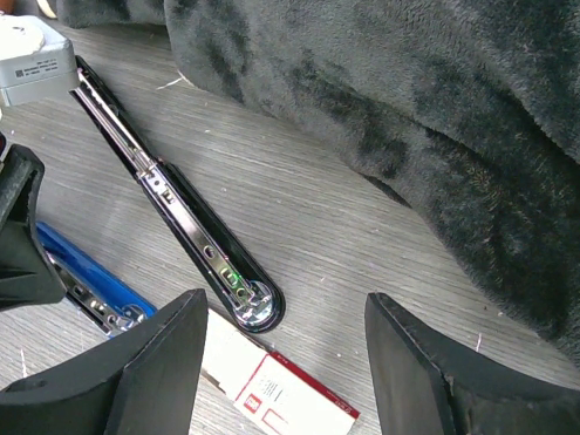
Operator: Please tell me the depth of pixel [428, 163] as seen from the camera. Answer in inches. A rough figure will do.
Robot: Approximately 8 inches.
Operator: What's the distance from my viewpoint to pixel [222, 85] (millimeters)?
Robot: It's about 267 millimeters away.
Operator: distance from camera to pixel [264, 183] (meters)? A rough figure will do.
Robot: 0.34 meters, roughly.
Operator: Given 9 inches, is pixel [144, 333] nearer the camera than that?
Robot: yep
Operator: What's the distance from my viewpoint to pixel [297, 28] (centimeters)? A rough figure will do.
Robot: It's about 21 centimeters away.
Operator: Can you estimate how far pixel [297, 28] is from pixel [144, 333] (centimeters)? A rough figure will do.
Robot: Somewhere around 16 centimeters.
